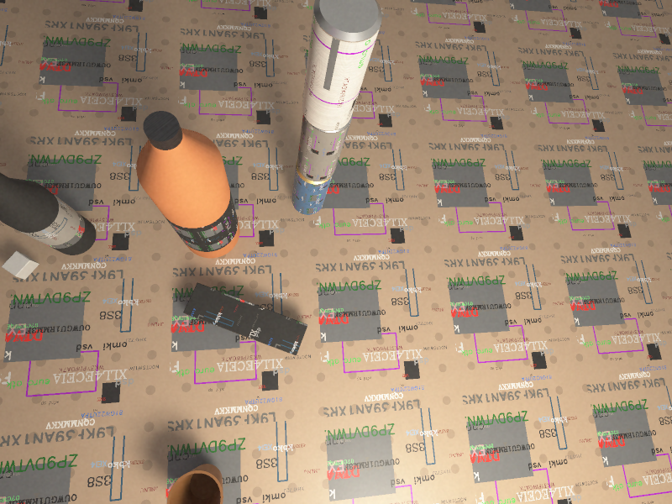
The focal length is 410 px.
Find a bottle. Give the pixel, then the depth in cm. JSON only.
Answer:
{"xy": [188, 185], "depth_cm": 41.0}

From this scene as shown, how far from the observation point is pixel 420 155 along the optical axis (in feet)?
2.458

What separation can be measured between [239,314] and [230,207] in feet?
0.531

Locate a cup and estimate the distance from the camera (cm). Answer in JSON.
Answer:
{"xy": [198, 486], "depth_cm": 56.3}

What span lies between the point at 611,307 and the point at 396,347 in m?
0.405

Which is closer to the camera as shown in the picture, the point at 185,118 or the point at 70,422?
the point at 70,422

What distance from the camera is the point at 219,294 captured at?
1.966 ft

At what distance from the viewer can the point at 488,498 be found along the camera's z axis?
0.618 meters

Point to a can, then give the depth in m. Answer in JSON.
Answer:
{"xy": [338, 59], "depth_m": 0.325}

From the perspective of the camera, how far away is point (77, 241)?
58.6cm

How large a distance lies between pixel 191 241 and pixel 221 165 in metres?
0.163

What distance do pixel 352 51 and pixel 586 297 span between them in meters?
0.639

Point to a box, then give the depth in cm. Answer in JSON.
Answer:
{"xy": [245, 318], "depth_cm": 59.6}

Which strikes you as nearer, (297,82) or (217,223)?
(217,223)

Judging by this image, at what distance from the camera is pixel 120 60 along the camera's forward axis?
709 mm

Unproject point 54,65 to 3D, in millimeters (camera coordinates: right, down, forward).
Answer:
(-472, -312, 688)

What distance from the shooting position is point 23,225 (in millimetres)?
485

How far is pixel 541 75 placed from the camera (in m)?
0.838

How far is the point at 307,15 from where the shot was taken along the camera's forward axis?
2.590ft

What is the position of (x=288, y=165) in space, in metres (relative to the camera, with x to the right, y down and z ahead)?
(-0.081, -0.148, 0.706)
